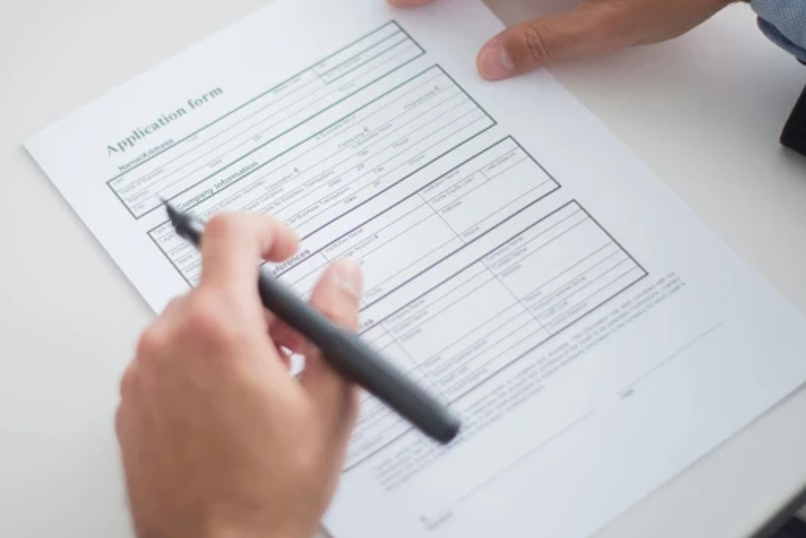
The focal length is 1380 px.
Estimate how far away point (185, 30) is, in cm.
64.7
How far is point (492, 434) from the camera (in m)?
0.540
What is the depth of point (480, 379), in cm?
55.2
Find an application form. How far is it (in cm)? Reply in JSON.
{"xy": [450, 267], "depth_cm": 57.8}
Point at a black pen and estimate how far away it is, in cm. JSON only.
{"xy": [343, 347], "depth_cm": 50.6}
